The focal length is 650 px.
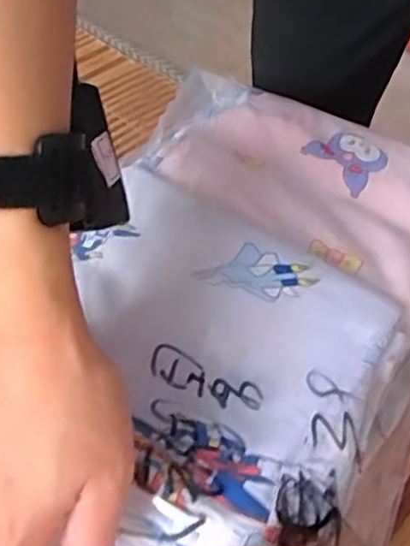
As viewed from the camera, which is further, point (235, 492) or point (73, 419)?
point (235, 492)

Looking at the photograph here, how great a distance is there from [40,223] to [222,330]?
0.123 meters

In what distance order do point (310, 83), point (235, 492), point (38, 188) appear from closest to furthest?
point (38, 188), point (235, 492), point (310, 83)

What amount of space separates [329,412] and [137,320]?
98 mm

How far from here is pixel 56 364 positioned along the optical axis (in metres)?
0.247

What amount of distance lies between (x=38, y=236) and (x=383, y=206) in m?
0.248

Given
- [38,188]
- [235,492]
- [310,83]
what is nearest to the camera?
[38,188]

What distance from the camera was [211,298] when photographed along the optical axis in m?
0.338

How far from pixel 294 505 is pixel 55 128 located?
18.4cm

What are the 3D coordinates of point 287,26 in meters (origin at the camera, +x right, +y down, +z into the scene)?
(0.063, -0.188, 0.476)

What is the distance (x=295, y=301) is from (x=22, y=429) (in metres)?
0.155

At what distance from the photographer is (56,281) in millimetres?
244

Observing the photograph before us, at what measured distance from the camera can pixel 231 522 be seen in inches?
11.17

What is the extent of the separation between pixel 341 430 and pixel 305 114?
22.6cm

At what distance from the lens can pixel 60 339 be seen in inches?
9.71

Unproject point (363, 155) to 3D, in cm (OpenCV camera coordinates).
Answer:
(10.3, -7.8, 42.5)

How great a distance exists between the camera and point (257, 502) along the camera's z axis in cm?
29.0

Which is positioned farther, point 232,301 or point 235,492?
point 232,301

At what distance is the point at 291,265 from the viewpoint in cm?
35.2

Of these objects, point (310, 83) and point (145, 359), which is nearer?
point (145, 359)

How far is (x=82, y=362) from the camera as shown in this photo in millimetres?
252

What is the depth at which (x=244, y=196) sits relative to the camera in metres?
0.401

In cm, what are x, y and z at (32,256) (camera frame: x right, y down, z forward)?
(-6.4, -0.7, 23.8)
